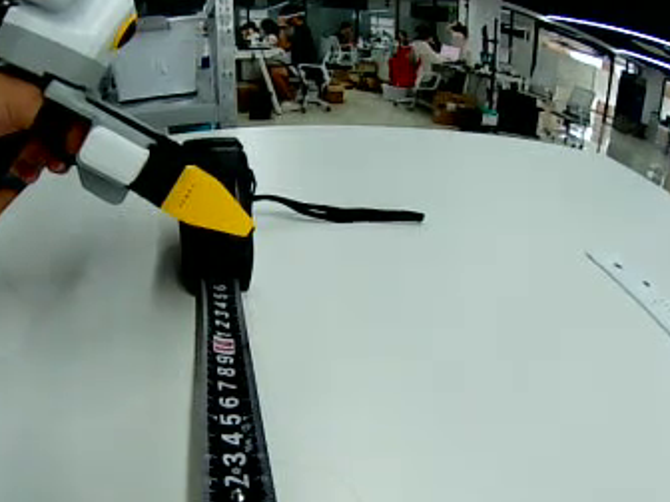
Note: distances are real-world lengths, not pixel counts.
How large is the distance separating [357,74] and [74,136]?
243.49 inches

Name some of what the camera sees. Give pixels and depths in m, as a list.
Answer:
- blade [226, 385]: 0.157 m

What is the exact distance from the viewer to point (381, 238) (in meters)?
0.337

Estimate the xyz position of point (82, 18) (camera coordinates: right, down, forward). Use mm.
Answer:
(-132, -141, 184)

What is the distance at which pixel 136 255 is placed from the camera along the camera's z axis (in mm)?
286

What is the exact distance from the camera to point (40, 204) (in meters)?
0.372

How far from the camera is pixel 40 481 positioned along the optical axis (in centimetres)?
12.2

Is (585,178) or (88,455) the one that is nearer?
(88,455)

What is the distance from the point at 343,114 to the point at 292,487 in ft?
15.069

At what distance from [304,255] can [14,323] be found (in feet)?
0.666

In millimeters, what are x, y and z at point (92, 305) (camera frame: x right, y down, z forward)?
(-149, 31, 229)

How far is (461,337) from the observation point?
23.6 cm

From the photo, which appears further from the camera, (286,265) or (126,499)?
(286,265)

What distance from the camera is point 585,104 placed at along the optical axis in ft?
16.314

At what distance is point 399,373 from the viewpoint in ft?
0.679

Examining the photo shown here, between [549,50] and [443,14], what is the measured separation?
1708 millimetres

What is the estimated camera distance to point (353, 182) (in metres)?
0.446
